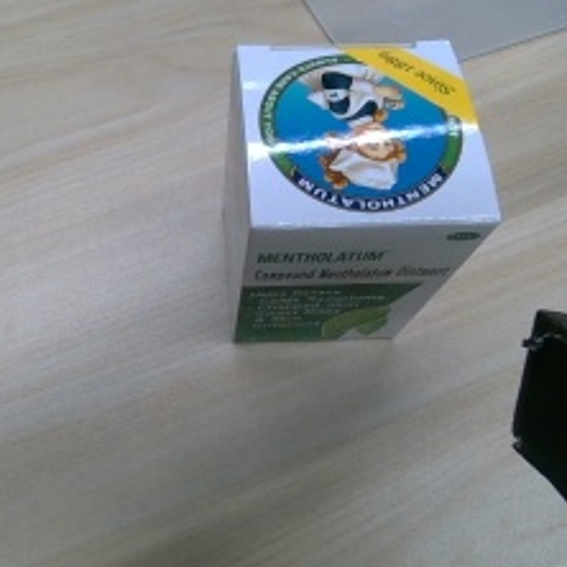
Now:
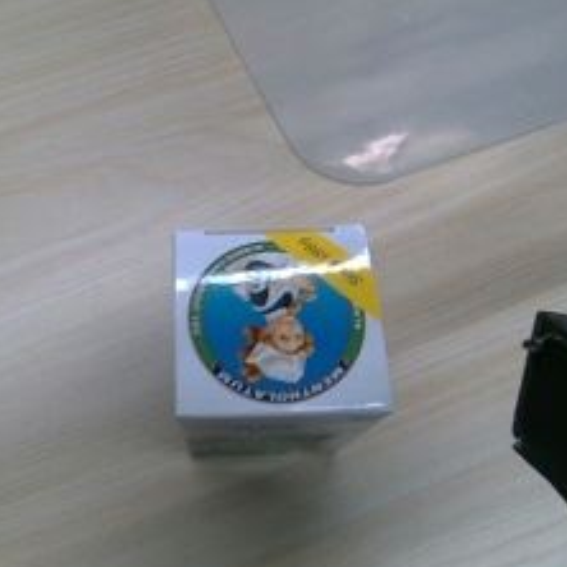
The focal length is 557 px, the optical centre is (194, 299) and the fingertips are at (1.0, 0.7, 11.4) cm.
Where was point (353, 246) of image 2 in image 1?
[441, 59]
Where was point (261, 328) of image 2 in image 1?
[344, 135]
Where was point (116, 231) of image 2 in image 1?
[143, 118]
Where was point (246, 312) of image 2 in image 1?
[326, 120]
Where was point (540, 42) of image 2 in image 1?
out of view
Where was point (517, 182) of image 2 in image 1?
out of view
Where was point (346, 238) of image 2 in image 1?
[431, 52]
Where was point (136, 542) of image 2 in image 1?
[173, 434]
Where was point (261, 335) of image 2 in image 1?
[345, 143]
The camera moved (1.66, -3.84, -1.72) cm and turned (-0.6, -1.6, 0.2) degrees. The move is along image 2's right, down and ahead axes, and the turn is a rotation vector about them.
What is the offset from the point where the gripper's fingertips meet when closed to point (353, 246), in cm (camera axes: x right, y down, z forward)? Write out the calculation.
Match in image 1: (441, 59)
Lens distortion: small
With the camera's turn undone = (441, 59) rotated by (0.6, 1.6, -0.2) degrees = (460, 48)
Shift in y = 48 - 246 = -198 px
Pixels from centre = 48 - 299 = -251 px
Depth = (focal length · move down - pixels from centre · move ahead) / shift = (557 · (-3.84) - (-251) · (-1.72)) / (-198) = (-2138.88 - 431.72) / (-198) = -2570.6 / (-198) = 13.0 cm
Right of the camera = (x - centre x) · depth / focal length = (353 - 194) · 13.0 / 557 = 3.7 cm
Down from the camera = (y - centre y) · depth / focal length = (246 - 299) · 13.0 / 557 = -1.2 cm
From the fingertips = (right, down, depth) - fingertips = (3.7, -1.2, 13.0) - (1.0, 0.7, 11.4) = (2.7, -1.9, 1.6) cm
Is that point where the fingertips would close? no
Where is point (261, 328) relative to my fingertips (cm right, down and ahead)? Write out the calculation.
Match in image 1: (344, 135)
Lens distortion: small
With the camera's turn undone = (344, 135) rotated by (0.6, 1.6, -0.2) degrees = (361, 127)
Shift in y = 127 - 328 = -201 px
Pixels from centre = 127 - 299 = -172 px
Depth = (focal length · move down - pixels from centre · move ahead) / shift = (557 · (-3.84) - (-172) · (-1.72)) / (-201) = (-2138.88 - 295.84) / (-201) = -2434.72 / (-201) = 12.1 cm
Right of the camera = (x - centre x) · depth / focal length = (261 - 194) · 12.1 / 557 = 1.5 cm
Down from the camera = (y - centre y) · depth / focal length = (328 - 299) · 12.1 / 557 = 0.6 cm
From the fingertips = (right, down, depth) - fingertips = (1.5, 0.6, 12.1) - (1.0, 0.7, 11.4) = (0.5, -0.1, 0.7) cm
Is that point where the fingertips would close? maybe
